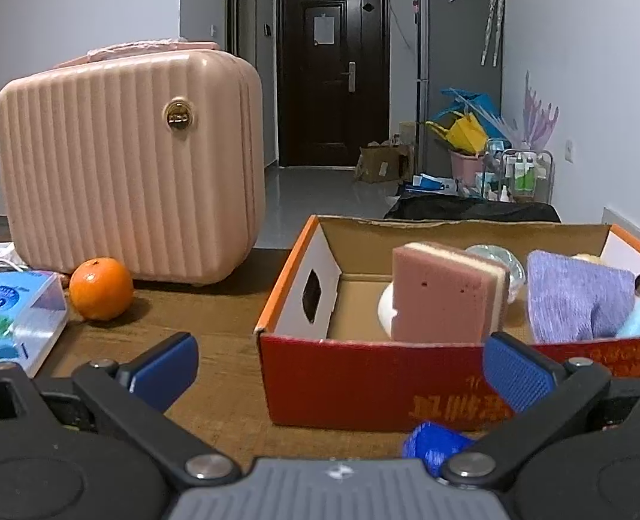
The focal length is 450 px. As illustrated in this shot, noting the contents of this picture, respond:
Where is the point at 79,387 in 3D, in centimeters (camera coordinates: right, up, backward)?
(-5.1, -2.8, -8.3)

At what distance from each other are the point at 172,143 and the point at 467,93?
7.968 feet

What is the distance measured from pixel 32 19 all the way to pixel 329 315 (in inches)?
130.67

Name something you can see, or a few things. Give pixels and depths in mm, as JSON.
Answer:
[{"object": "pink suitcase", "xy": [129, 167], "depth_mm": 397}]

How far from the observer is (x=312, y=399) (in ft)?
0.840

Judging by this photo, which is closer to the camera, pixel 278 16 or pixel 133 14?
pixel 133 14

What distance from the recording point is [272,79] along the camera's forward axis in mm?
4359

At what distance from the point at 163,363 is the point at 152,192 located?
32.5 centimetres

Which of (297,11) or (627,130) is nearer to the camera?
(627,130)

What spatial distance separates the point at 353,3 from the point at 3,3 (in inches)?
132.23

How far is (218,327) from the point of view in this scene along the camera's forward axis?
38.5 cm

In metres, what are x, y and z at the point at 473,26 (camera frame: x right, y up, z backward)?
(0.983, 1.493, -2.483)

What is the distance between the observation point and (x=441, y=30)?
252.9 cm

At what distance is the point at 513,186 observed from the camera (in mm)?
1748

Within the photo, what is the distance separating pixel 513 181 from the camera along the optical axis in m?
1.740

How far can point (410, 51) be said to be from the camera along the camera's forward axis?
164.90 inches

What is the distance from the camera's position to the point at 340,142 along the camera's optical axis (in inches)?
183.56

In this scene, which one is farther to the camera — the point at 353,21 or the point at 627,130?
the point at 353,21
